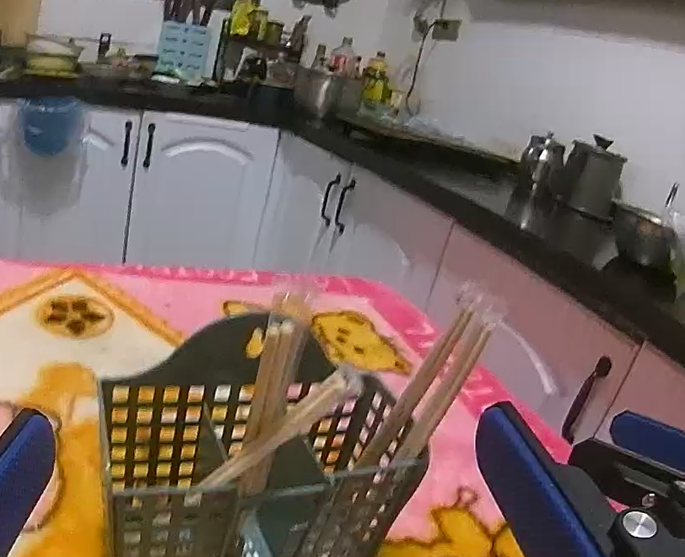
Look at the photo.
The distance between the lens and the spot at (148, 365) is 46.9 centimetres.
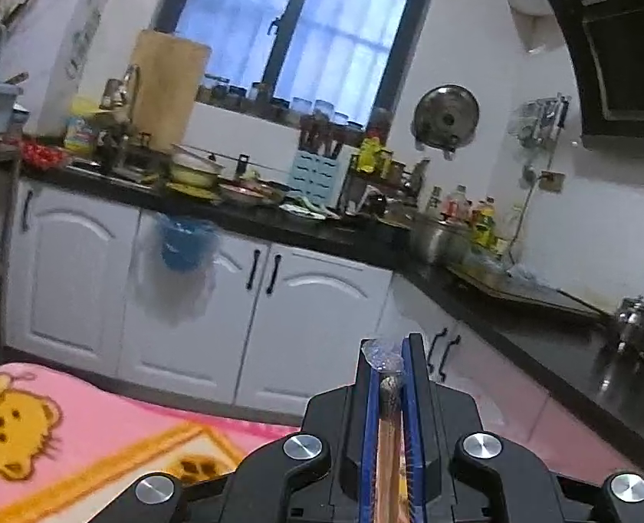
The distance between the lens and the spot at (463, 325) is 107.4 centimetres.
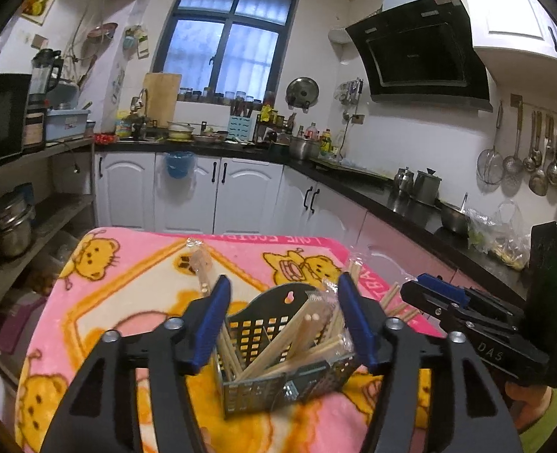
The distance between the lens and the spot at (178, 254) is 50.7 centimetres.
